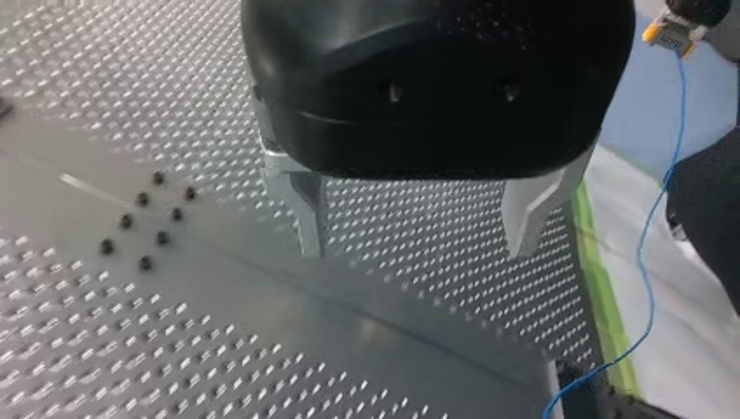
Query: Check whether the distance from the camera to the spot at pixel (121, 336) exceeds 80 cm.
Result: no
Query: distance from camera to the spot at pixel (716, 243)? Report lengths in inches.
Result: approximately 40.0 in
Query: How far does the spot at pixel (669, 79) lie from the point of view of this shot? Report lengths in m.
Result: approximately 1.368 m
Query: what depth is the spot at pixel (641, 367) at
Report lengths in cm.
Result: approximately 66.3 cm
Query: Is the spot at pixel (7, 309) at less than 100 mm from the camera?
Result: no
